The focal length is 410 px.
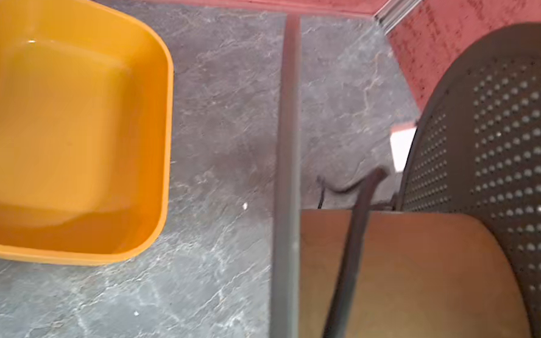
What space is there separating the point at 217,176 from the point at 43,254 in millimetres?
222

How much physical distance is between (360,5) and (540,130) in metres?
0.792

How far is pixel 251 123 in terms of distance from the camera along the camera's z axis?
55.9 centimetres

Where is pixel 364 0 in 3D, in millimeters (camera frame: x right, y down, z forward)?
(184, -306, 811)

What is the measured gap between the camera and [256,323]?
45.1 centimetres

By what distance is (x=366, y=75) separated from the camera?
0.744 meters

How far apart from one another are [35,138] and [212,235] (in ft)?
0.650

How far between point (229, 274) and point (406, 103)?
19.59 inches

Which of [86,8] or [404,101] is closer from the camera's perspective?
[86,8]

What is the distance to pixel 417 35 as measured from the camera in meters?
0.850

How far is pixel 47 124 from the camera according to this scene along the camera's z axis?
1.364ft

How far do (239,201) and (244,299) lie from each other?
11.0 centimetres

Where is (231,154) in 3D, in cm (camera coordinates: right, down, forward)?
(-4.9, -1.6, 52.2)

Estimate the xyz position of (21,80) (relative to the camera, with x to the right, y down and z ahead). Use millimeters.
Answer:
(-245, -80, 418)

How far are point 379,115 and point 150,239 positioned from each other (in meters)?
0.487

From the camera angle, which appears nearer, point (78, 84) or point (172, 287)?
point (172, 287)

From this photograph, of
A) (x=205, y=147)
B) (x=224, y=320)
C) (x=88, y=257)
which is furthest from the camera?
(x=205, y=147)

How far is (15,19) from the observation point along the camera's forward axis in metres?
0.404

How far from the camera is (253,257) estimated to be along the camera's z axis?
18.96 inches

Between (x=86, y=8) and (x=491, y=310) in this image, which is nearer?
(x=491, y=310)

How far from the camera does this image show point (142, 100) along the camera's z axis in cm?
46.9

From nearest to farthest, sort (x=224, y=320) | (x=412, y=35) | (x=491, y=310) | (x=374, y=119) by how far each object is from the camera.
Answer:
(x=491, y=310)
(x=224, y=320)
(x=374, y=119)
(x=412, y=35)

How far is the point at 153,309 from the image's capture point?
0.402 m
